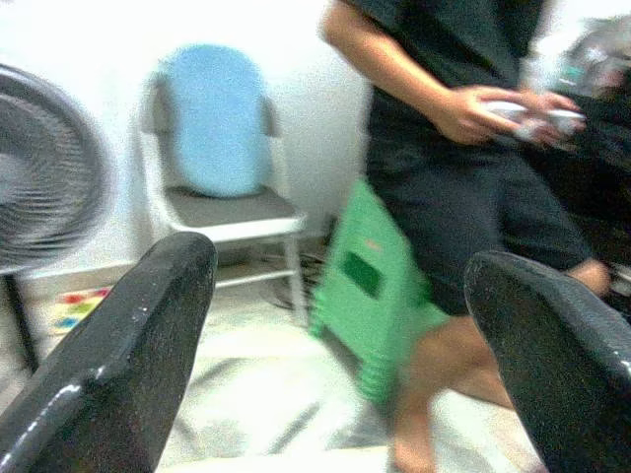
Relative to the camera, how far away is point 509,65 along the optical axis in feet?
2.645

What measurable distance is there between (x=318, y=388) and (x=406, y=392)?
0.868ft

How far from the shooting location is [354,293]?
1.082 m

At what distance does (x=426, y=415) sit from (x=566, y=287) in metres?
0.965

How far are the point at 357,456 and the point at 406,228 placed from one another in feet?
1.810

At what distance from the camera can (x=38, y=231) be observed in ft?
1.831

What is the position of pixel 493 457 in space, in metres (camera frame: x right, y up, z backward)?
(0.424, -0.537, -0.969)

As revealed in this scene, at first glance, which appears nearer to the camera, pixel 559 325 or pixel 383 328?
pixel 559 325

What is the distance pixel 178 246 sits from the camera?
0.283ft

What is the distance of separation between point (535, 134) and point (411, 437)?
29.17 inches

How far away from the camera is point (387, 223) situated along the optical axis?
3.156 feet

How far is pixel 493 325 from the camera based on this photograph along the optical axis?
9.1 cm

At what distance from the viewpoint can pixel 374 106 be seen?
867 millimetres

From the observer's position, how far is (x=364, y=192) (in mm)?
1016

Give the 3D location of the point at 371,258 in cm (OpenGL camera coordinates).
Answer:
(13.3, -5.7, -102.1)

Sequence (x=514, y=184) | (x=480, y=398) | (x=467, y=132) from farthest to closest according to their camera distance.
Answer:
1. (x=480, y=398)
2. (x=514, y=184)
3. (x=467, y=132)

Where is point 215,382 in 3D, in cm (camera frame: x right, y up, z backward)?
(-27.5, -39.1, -106.9)

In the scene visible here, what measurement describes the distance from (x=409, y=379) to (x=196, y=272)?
91.2cm

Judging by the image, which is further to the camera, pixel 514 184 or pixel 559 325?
pixel 514 184

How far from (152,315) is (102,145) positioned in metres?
0.604

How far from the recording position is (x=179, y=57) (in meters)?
1.101

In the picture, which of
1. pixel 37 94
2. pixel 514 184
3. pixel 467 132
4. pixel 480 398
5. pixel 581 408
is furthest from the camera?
pixel 480 398

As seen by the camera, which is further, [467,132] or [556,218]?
[556,218]
